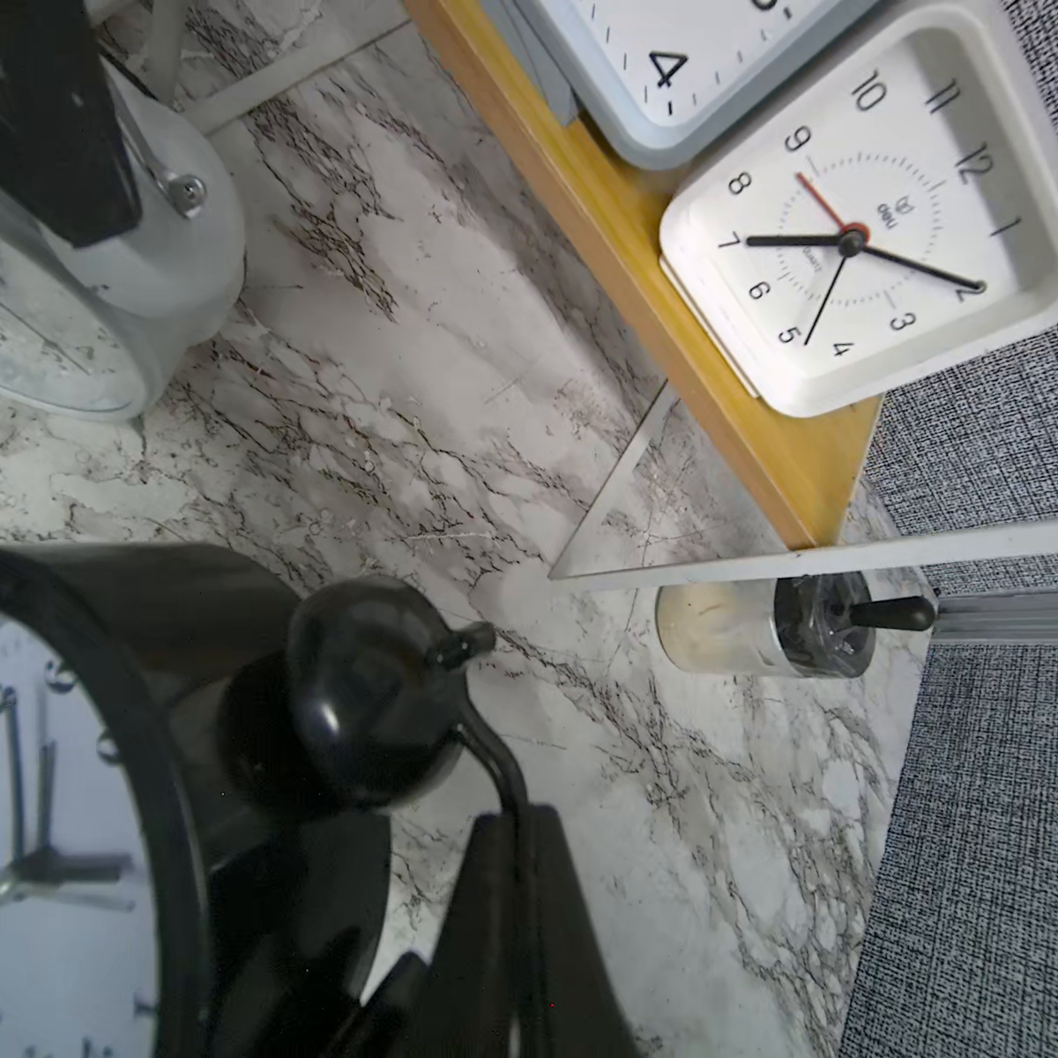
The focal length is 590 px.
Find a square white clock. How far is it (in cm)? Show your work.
Location: (873, 236)
Endpoints: (807, 74), (931, 372)
Apparent size = √((931 − 807)² + (372 − 74)²) = 323 px
Physical size ≈ 8.5 cm
Distance = focal length × physical size ÷ apparent size = 590 × 8.5 ÷ 323 = 15.5 cm
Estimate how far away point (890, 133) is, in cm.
15.2
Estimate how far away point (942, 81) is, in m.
0.140
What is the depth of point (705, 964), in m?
0.375
